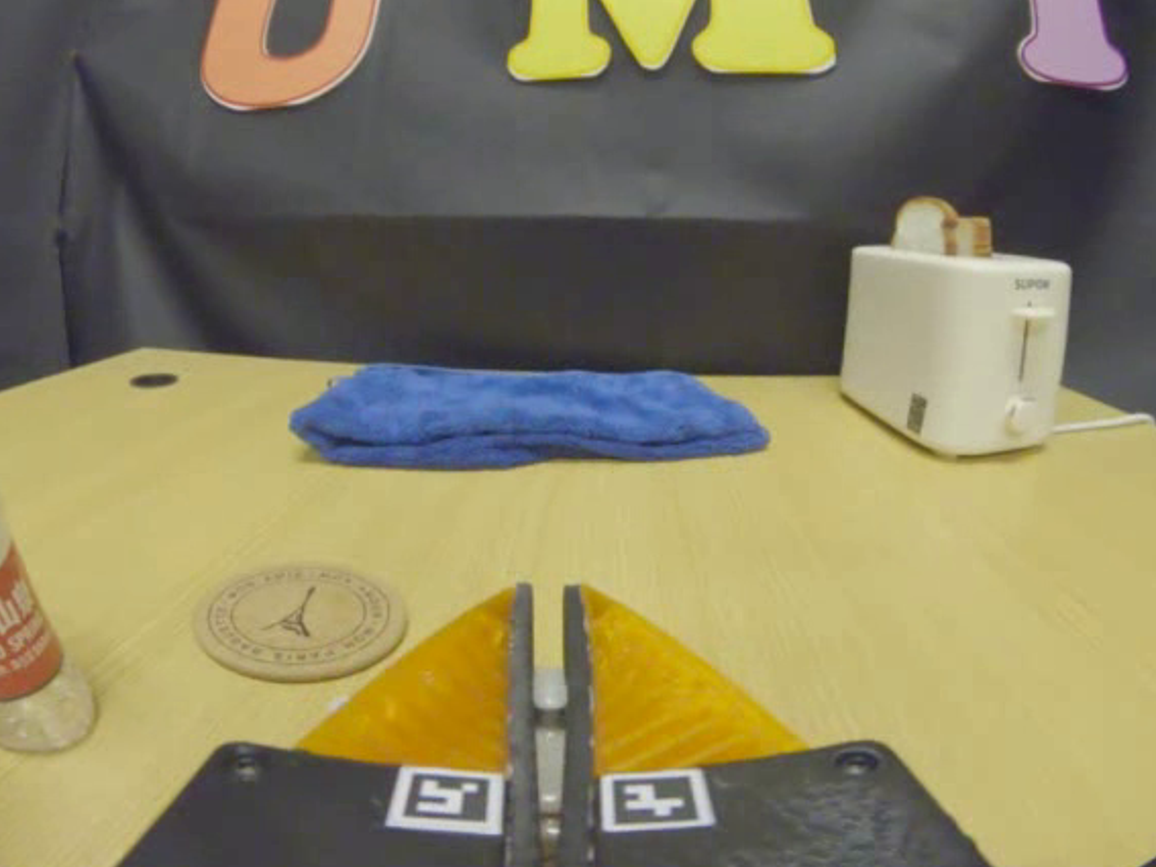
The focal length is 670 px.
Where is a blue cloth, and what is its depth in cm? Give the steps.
Pixel: (398, 413)
Opposite edges: (294, 414), (759, 425)
Size in the image = √((759 - 294)² + (425 - 414)²) = 465 px
Real size ≈ 35.7 cm
Distance from the camera = focal length · real size / size in the image = 670 · 35.7 / 465 = 51.4 cm
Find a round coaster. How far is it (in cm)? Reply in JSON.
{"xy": [298, 623], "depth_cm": 24.2}
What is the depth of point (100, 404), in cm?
59.1
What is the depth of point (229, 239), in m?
0.859
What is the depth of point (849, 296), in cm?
69.2
